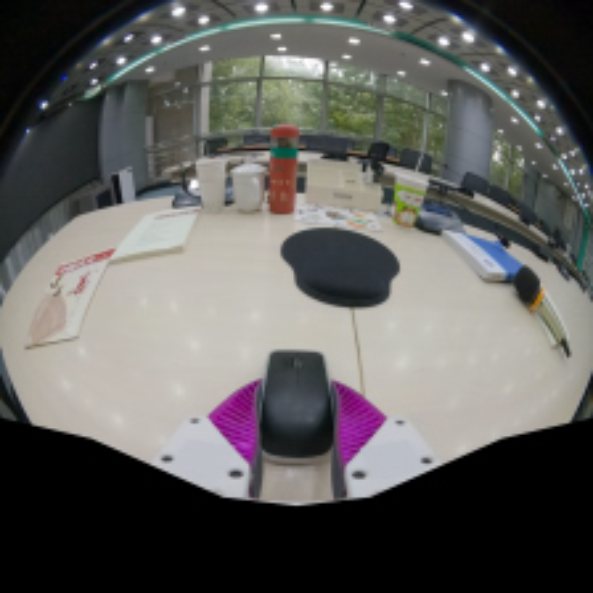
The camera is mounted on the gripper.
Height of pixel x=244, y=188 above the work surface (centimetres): 6.6
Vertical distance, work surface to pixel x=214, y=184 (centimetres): 8.0
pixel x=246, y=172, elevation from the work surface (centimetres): 10.7
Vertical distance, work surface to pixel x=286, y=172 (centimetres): 10.6
